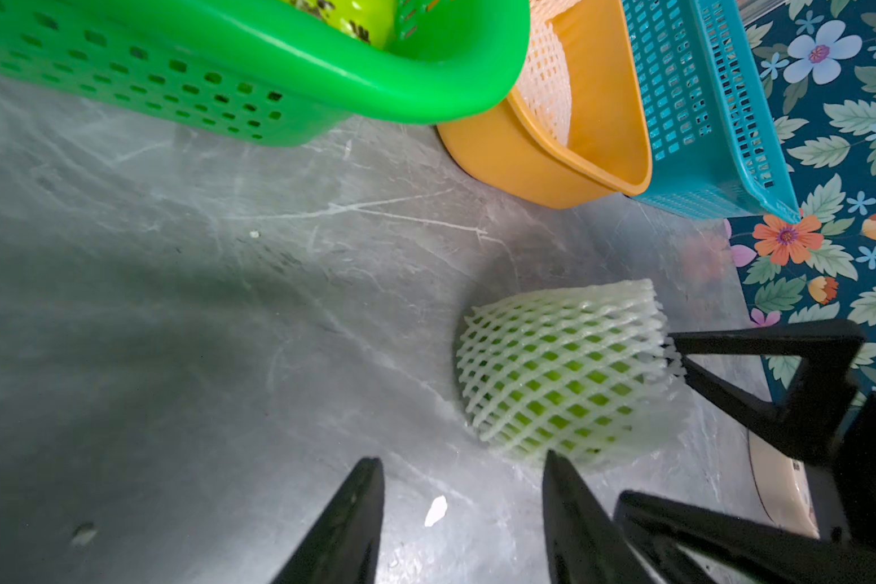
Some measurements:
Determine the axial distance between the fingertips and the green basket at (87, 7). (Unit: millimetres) 8 mm.
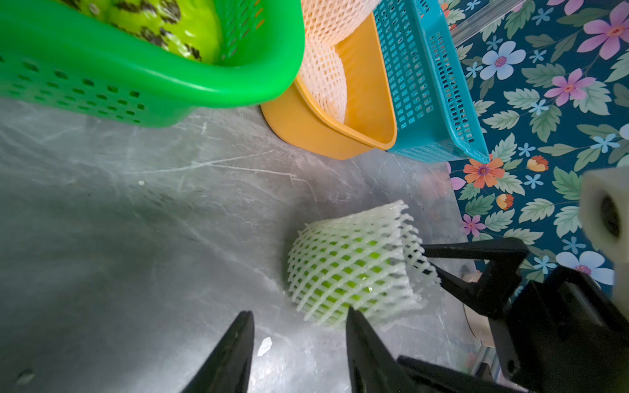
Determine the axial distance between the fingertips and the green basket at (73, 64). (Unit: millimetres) 7 mm.
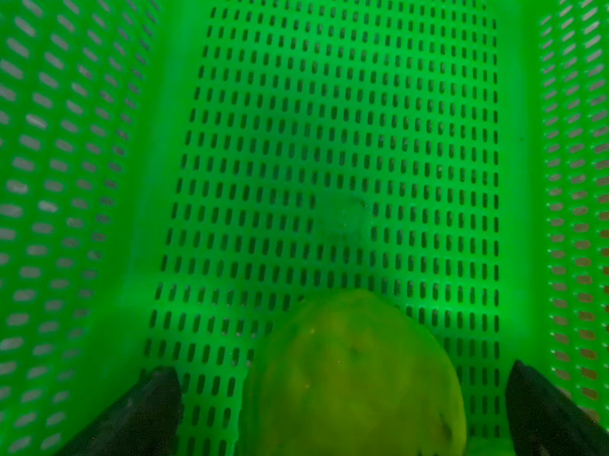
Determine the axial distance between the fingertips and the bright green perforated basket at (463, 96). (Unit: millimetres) 148 mm.
